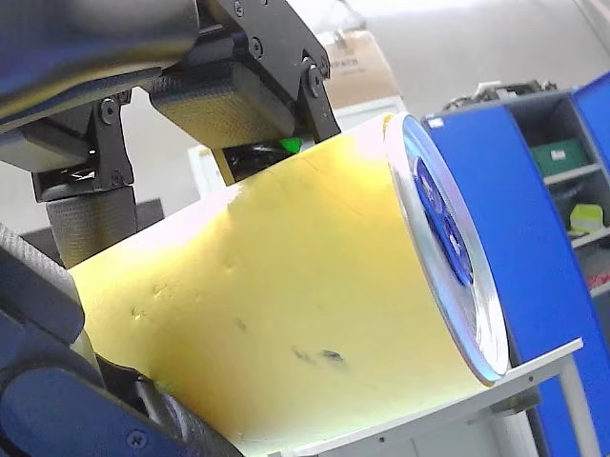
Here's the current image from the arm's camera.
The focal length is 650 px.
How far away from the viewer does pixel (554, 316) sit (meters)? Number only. 2.37
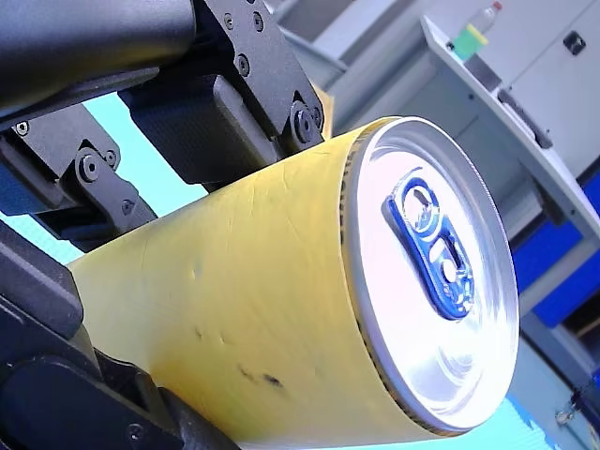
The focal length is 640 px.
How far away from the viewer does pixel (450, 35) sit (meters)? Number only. 2.11
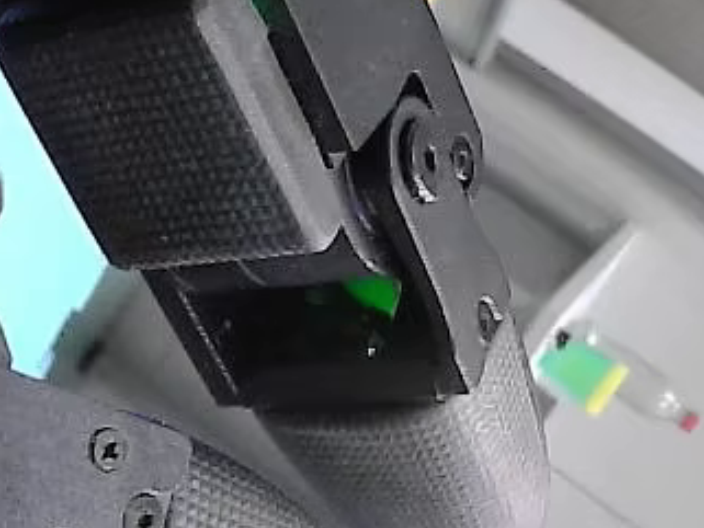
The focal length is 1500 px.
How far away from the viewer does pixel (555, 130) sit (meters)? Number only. 2.46
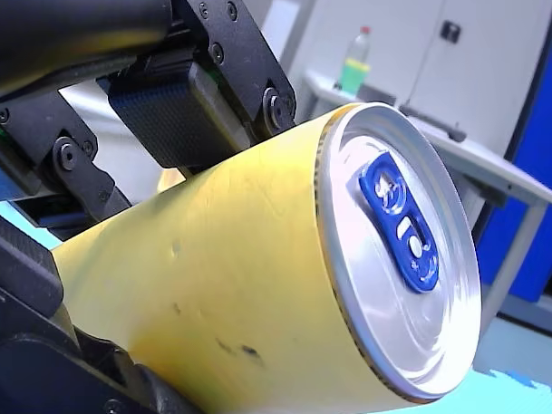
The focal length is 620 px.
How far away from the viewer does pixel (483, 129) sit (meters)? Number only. 2.33
